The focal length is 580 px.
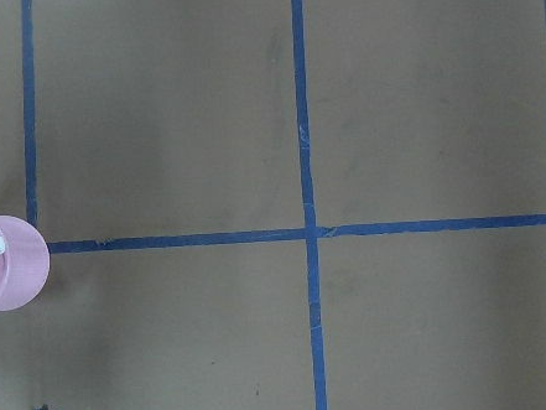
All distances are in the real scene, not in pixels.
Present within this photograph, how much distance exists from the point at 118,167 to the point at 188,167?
63mm

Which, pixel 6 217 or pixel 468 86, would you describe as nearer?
pixel 6 217

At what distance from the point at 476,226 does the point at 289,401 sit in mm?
232

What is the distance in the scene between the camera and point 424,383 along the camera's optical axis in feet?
1.68

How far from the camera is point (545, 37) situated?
55.1 centimetres

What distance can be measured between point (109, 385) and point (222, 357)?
0.333ft

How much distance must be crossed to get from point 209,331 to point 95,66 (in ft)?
0.85

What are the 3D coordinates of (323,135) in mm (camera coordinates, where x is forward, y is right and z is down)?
(530, 46, -63)

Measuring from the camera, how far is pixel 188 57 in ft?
1.74

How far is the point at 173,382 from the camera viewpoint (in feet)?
1.64

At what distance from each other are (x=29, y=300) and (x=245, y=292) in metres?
0.19

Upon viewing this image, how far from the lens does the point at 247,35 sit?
0.54 m

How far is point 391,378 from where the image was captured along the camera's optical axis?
0.51 metres

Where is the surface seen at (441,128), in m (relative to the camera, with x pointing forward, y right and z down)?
(0.536, 0.154, -0.070)

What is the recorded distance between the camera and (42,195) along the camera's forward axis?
1.673 feet

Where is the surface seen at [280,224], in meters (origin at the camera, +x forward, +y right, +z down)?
(0.519, 0.007, 0.018)

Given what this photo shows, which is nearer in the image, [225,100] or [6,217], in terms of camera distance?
[6,217]

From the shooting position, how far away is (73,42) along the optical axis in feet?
1.72

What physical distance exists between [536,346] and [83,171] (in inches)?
17.23

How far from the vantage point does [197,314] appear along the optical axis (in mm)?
506
